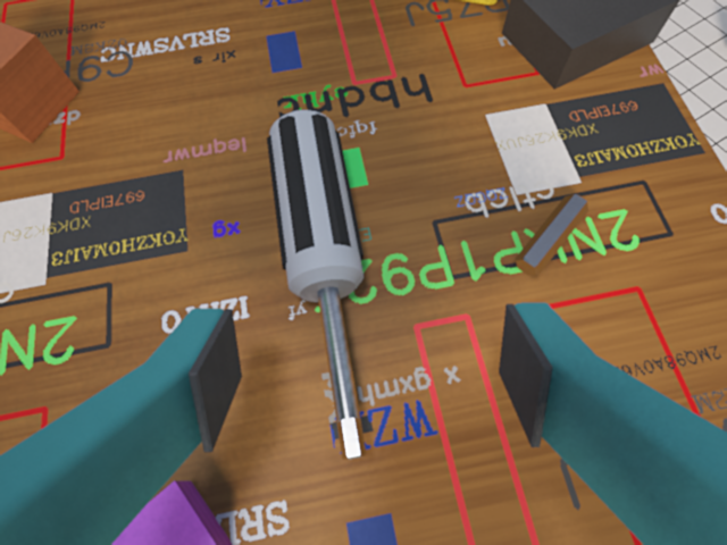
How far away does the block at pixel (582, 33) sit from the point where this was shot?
Roughly 178 mm
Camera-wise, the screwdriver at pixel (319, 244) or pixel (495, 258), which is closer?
The screwdriver at pixel (319, 244)
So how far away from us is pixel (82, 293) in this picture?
Roughly 164 mm
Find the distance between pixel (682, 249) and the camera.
Roughly 164 mm
